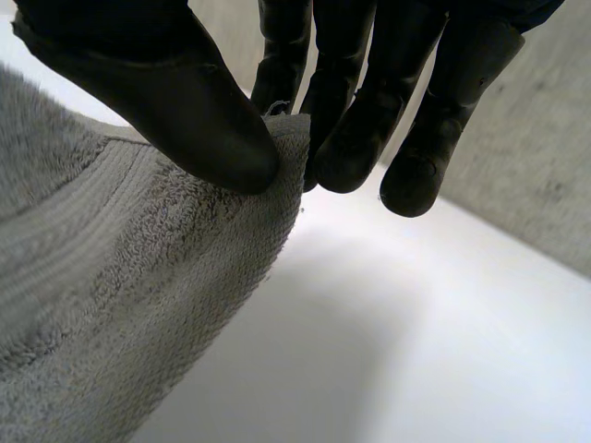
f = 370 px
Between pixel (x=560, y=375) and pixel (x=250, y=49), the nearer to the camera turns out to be pixel (x=560, y=375).
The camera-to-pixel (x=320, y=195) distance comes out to 35.2cm.
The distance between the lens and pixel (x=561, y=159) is 41.3cm.
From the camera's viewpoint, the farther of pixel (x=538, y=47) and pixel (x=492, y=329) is pixel (x=538, y=47).
